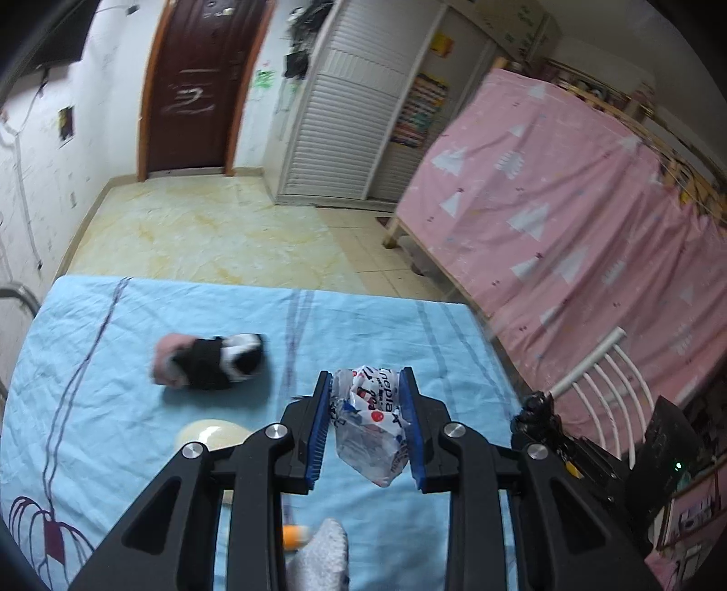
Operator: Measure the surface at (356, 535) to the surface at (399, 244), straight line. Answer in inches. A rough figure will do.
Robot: Looks like 76 inches.
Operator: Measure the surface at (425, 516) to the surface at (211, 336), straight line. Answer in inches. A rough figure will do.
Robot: Looks like 10 inches.
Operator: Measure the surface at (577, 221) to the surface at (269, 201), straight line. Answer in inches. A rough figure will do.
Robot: Looks like 79 inches.
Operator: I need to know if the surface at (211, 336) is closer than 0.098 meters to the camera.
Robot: No.
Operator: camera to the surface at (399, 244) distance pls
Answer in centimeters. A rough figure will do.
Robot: Approximately 197 centimeters.
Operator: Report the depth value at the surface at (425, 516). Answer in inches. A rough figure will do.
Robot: Close to 7 inches.
